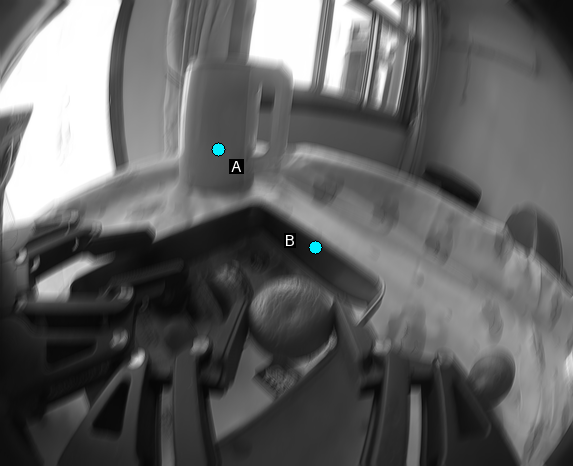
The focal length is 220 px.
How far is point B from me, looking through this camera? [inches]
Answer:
Roughly 7.2 in.
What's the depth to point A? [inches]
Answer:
Roughly 11.6 in.
